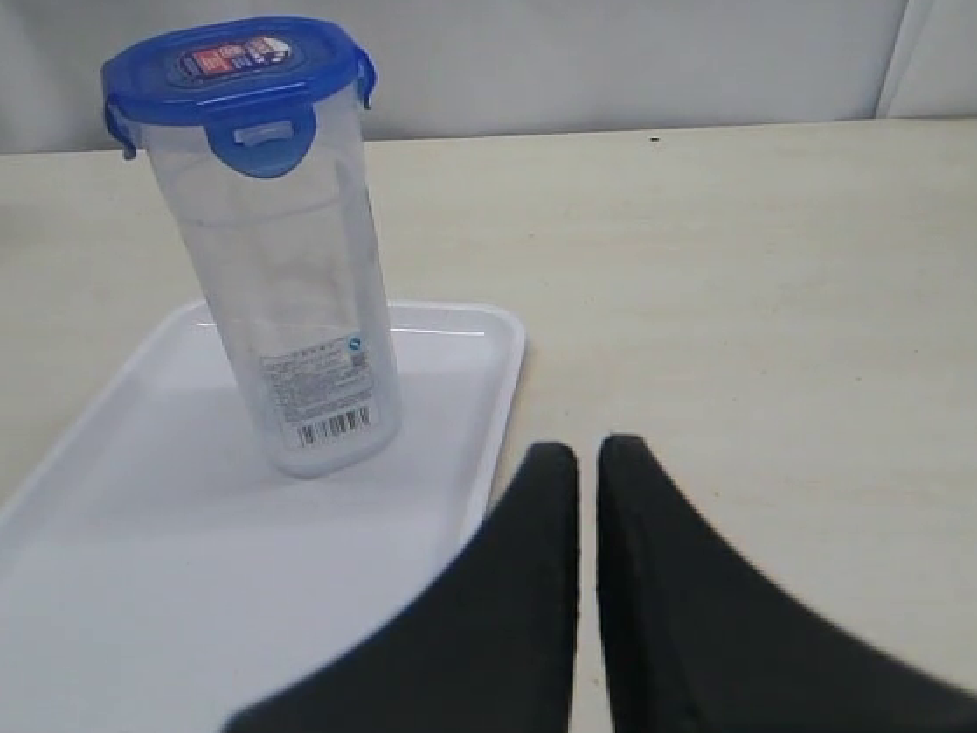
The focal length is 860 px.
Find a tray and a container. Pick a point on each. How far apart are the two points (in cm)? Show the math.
Tray: at (151, 546), depth ≈ 35.4 cm
Container: at (292, 303), depth ≈ 33.0 cm
Offset across the image ≈ 11.8 cm
Depth offset = 35.4 - 33.0 = 2.4 cm
Total distance = √(offset across the image² + depth offset²) = √(11.8² + 2.4²) = 12.0 cm
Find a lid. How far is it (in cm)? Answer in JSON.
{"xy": [235, 74], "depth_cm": 29.0}
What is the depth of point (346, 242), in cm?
32.7
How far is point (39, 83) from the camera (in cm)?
67.9
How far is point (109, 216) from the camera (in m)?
0.593
